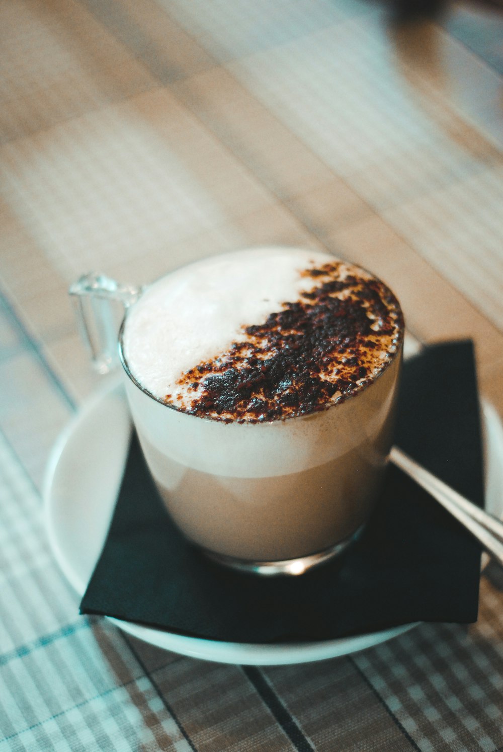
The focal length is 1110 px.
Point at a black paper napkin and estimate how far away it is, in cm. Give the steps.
Pixel: (345, 586)
Endpoints: (83, 613), (480, 480)
Span in the image = √((480 - 83)² + (613 - 480)²) = 419 px
Actual span ≈ 13.1 cm
Distance from the camera = focal length · actual span / span in the image = 1110 · 13.1 / 419 = 34.7 cm
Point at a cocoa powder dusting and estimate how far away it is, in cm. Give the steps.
Pixel: (302, 352)
Endpoints: (185, 410), (395, 300)
Span in the image = √((395 - 185)² + (410 - 300)²) = 237 px
Actual span ≈ 6.9 cm
Distance from the camera = focal length · actual span / span in the image = 1110 · 6.9 / 237 = 32.3 cm
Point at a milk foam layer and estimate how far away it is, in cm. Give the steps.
Pixel: (260, 333)
Endpoints: (122, 347), (400, 322)
Span in the image = √((400 - 122)² + (347 - 322)²) = 279 px
Actual span ≈ 8.3 cm
Distance from the camera = focal length · actual span / span in the image = 1110 · 8.3 / 279 = 33.0 cm
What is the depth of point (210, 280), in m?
0.350
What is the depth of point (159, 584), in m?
0.346
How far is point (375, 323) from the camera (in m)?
0.333
